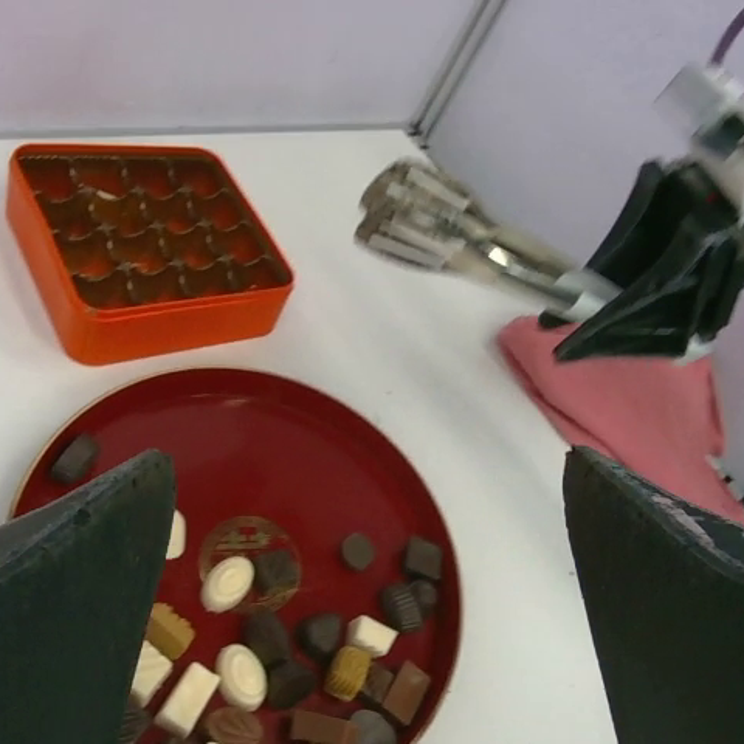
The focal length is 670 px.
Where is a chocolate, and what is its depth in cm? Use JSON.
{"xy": [293, 685], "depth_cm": 39.6}
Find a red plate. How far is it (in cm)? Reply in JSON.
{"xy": [298, 479], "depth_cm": 50.9}
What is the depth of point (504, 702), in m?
0.472
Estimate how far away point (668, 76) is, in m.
0.766
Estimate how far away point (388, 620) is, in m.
0.461
